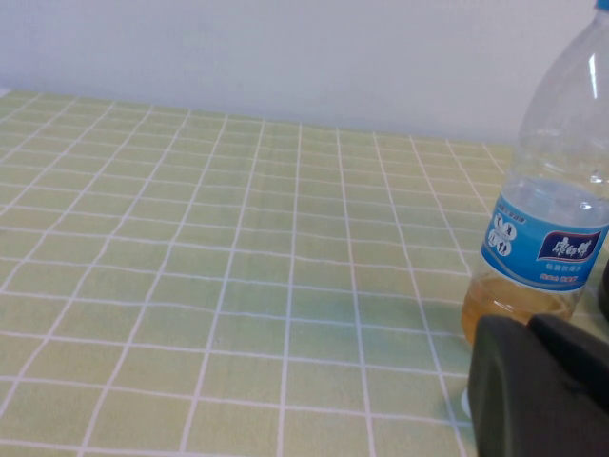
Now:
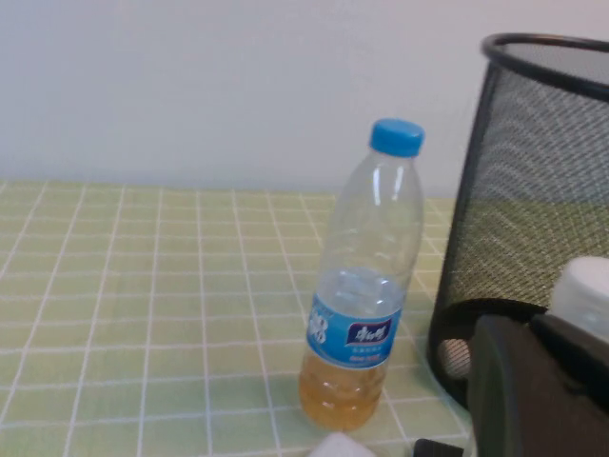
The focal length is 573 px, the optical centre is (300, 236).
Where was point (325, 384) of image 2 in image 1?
[503, 306]
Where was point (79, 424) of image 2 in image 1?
[225, 314]
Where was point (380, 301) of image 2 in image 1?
[588, 206]
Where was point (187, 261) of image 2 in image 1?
[330, 188]
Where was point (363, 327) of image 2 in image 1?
[565, 237]
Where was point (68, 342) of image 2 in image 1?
[214, 242]
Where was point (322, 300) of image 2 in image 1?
[512, 204]
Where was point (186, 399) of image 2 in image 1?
[334, 309]
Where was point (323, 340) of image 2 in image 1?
[507, 252]
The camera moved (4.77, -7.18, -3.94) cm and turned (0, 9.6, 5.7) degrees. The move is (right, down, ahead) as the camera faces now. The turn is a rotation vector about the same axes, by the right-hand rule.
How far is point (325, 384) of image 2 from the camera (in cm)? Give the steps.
Same point in image 1: (503, 306)
Lens distortion: small
Corrected for the turn = (503, 306) rotated by (0, -9.6, -5.7) degrees = (406, 288)
Disparity in y = 288 − 384 = -96 px
Pixels from centre = 288 − 236 = 52 px
Depth = (focal length × move down − pixels from centre × move ahead) / disparity = (573 × (-7.18) − 52 × (-3.94)) / (-96) = (-4114.14 − (-204.88)) / (-96) = -3909.26 / (-96) = 40.7 cm
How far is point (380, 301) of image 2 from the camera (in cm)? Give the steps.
Same point in image 1: (588, 206)
Lens distortion: small
Corrected for the turn = (588, 206) rotated by (0, -9.6, -5.7) degrees = (472, 186)
Disparity in y = 186 − 301 = -115 px
Pixels from centre = 186 − 236 = -50 px
Depth = (focal length × move down − pixels from centre × move ahead) / disparity = (573 × (-7.18) − (-50) × (-3.94)) / (-115) = (-4114.14 − 197) / (-115) = -4311.14 / (-115) = 37.5 cm
